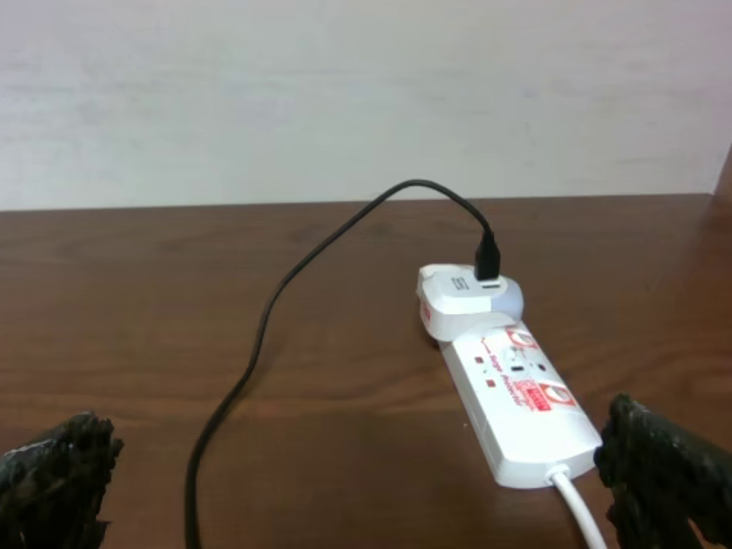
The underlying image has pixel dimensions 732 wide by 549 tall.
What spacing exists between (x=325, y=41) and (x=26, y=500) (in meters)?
0.543

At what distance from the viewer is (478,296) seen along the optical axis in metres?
0.349

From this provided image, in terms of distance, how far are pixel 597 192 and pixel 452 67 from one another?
0.888 ft

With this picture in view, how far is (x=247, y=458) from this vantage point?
290 millimetres

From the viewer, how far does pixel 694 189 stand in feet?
2.295

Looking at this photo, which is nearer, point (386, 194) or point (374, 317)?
point (374, 317)

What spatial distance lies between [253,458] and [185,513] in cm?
4.7

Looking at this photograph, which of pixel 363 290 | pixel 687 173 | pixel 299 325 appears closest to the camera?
pixel 299 325

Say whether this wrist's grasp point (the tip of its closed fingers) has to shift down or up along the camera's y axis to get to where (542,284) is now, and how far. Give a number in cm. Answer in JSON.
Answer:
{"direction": "up", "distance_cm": 2.5}

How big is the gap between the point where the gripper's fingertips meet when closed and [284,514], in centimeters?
19.4

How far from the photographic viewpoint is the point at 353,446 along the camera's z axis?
11.88 inches

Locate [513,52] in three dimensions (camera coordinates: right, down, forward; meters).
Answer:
(0.167, -0.253, 0.569)

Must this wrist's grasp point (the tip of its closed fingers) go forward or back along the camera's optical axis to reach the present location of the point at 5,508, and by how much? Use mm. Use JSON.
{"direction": "back", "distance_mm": 27}

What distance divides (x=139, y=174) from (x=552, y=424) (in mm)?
515

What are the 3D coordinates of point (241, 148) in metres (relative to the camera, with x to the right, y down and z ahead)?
(-0.147, -0.149, 0.578)

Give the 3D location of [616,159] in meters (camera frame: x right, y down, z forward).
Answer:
(0.326, -0.150, 0.657)

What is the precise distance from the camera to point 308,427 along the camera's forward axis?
1.027 feet

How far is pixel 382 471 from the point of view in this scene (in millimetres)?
286

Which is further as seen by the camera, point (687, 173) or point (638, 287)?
point (687, 173)

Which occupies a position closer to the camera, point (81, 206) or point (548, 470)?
point (548, 470)

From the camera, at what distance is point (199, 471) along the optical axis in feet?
0.918

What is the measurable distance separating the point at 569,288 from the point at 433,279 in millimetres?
179

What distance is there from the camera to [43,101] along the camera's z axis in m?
0.519

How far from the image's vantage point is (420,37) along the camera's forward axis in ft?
1.789

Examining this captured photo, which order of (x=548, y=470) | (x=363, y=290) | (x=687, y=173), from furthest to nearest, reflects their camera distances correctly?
(x=687, y=173), (x=363, y=290), (x=548, y=470)

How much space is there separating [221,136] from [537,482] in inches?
18.83

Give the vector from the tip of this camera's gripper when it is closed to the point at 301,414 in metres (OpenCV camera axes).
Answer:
(-0.038, 0.057, 0.227)
